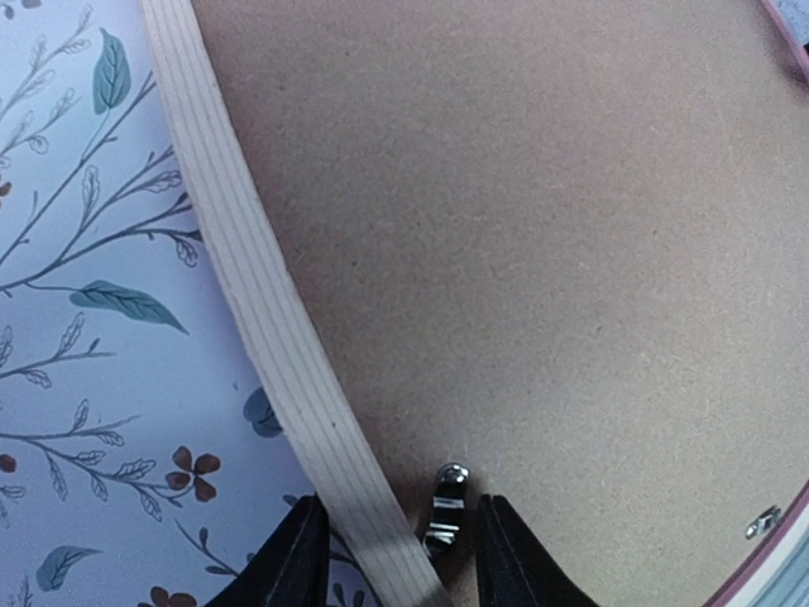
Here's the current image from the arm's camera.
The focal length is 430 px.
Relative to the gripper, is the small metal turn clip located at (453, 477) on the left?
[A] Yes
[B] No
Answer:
B
